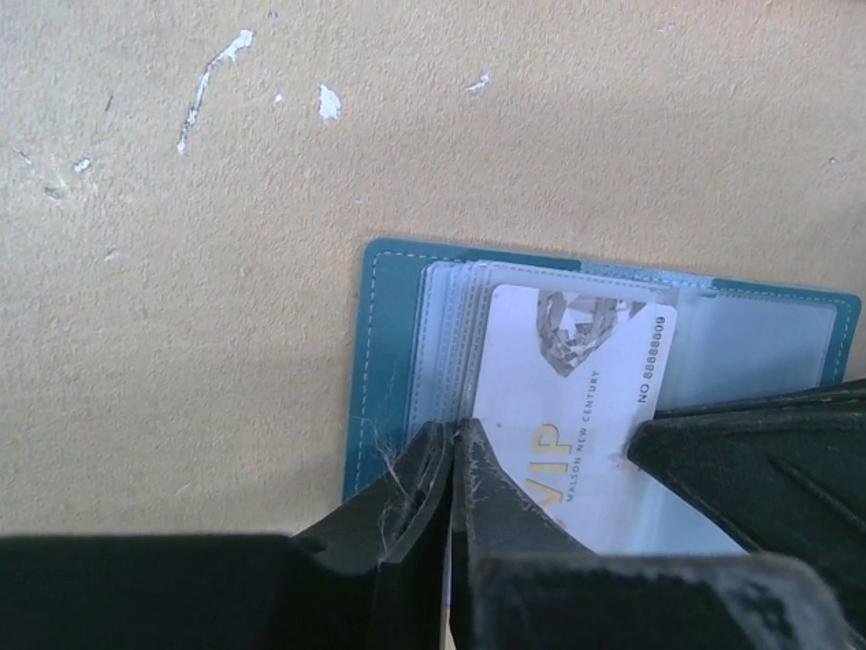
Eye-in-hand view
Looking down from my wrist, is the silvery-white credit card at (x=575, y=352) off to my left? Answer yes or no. No
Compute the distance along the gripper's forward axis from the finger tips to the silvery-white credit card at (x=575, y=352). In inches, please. Still 0.9 inches.
